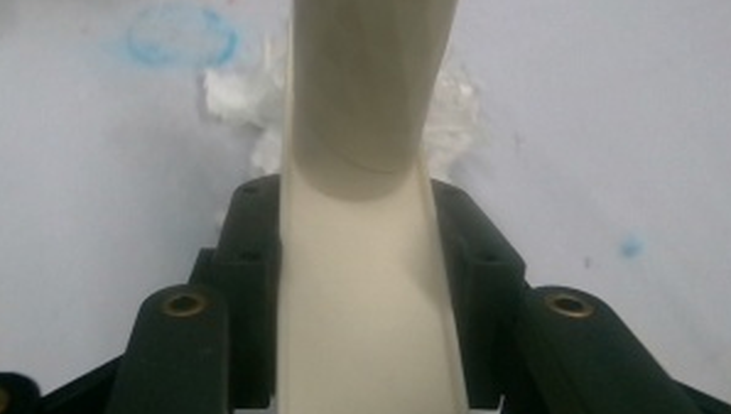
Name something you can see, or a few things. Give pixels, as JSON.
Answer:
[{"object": "cream handle", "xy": [374, 96]}]

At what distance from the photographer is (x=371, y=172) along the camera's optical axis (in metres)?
0.10

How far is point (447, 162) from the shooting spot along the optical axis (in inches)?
8.91

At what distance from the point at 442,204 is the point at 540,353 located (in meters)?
0.04

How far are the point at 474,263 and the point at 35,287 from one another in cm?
14.2

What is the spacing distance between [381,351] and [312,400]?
0.01 meters

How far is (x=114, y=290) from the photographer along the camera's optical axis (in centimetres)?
16.3

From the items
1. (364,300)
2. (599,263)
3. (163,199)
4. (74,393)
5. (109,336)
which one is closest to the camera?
(74,393)

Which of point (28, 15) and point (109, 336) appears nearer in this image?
point (109, 336)

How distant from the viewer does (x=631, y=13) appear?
12.93 inches

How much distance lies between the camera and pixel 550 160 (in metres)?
0.24

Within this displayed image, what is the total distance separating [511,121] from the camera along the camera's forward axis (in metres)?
0.25

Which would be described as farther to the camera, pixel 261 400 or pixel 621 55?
pixel 621 55

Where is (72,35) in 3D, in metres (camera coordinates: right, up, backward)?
(-0.128, 0.075, -0.218)

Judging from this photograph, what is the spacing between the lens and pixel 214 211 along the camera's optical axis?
187mm

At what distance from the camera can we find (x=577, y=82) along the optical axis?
0.917ft

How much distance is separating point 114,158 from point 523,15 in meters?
0.23

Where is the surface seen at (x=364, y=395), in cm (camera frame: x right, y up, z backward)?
(0.0, -2.7, -7.6)
